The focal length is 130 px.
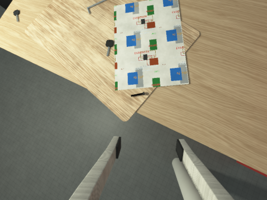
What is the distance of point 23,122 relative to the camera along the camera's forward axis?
140.4cm

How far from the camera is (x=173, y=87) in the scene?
35.7 cm

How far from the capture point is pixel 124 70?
391 millimetres

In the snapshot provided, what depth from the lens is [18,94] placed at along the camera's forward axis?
1481mm

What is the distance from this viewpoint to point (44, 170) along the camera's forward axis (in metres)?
1.267

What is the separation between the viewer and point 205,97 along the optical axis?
33.6 cm

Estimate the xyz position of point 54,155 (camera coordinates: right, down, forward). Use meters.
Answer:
(-0.737, 0.524, 1.276)

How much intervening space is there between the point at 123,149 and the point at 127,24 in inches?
39.87

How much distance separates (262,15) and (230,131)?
0.344 m

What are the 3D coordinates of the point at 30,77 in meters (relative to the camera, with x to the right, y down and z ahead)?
(-1.128, -0.248, 1.494)

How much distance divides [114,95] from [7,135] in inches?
65.07

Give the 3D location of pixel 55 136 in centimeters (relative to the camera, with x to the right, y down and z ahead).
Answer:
(-74.8, 35.5, 130.9)

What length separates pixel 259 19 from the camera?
1.129 ft

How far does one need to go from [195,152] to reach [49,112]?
142.6 cm

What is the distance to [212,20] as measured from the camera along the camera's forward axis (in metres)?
0.369

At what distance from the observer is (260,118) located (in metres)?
0.302

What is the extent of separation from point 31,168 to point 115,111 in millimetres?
1433
